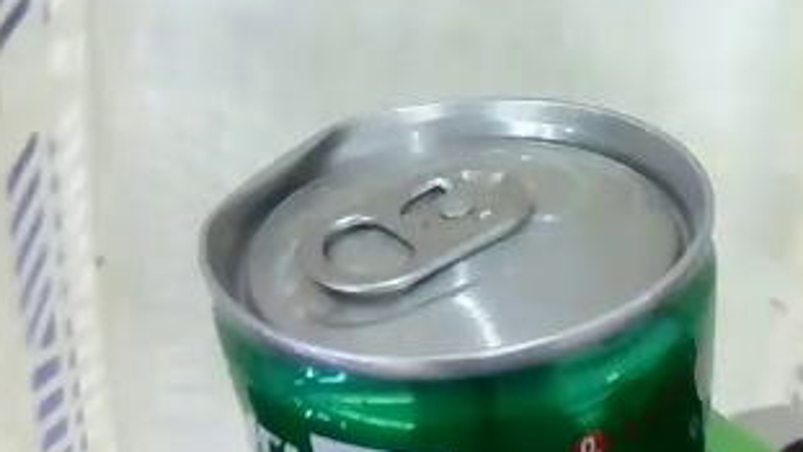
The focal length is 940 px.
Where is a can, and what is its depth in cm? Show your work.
Location: (466, 290)
Edges: (238, 388), (706, 388)
Apparent size = 706 - 238 = 468 px
Real size ≈ 5.3 cm
Distance = focal length * real size / apparent size = 940 * 5.3 / 468 = 10.6 cm
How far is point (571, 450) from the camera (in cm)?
9.1
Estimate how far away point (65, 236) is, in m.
0.270
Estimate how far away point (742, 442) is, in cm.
11.3
